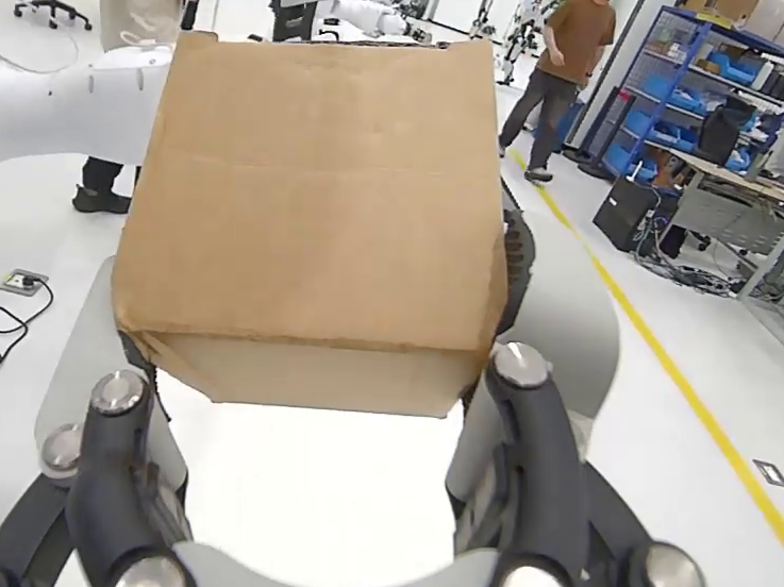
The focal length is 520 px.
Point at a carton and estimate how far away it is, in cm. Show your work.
Position in the image: (313, 231)
Opposite edges: (126, 223), (502, 230)
Span in the image = √((502 - 126)² + (230 - 223)²) = 376 px
Actual span ≈ 7.9 cm
Depth = focal length × actual span / span in the image = 520 × 7.9 / 376 = 10.9 cm
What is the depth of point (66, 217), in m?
2.14
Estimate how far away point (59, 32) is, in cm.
423.8
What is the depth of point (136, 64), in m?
0.48
